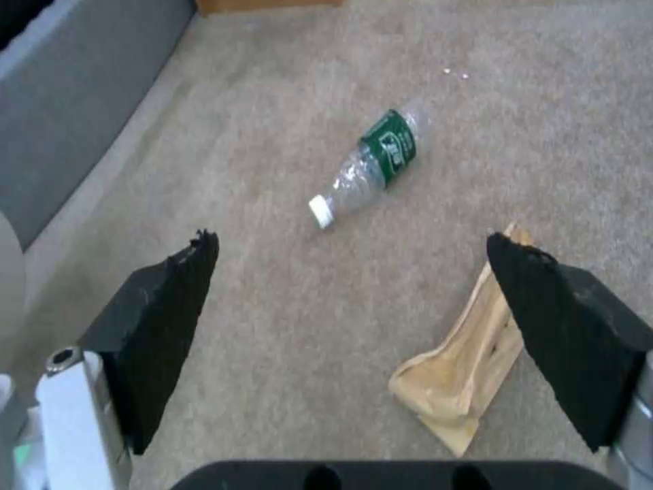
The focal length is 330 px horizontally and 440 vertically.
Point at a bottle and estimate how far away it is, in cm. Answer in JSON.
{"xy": [398, 138], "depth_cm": 40.8}
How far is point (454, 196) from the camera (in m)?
0.416
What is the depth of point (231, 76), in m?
0.691
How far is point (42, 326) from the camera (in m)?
0.507
